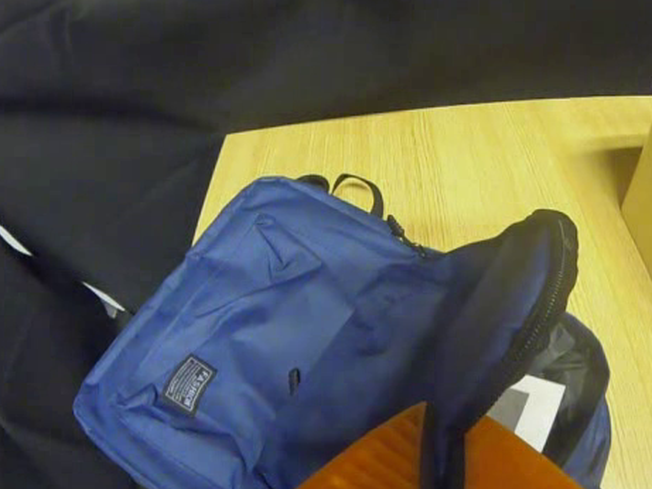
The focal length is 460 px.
The distance between the camera and the spot at (631, 348) comes out to 355 millimeters.
The spot at (290, 239) sits 384 millimeters from the camera.
Looking at the blue schoolbag at (279, 341) and the spot at (249, 51), what sits nearer the lens is the blue schoolbag at (279, 341).
Between the spot at (326, 47) and the blue schoolbag at (279, 341), the distance is 385 millimeters.
Measured in 3D, the distance from the spot at (631, 348) to the spot at (161, 150) is 661 millimeters.
The spot at (259, 441) is at a depth of 290 millimeters.
The camera is separated from the spot at (326, 47) by 497 millimeters.
The camera sees the spot at (316, 274) at a depth of 366 millimeters.
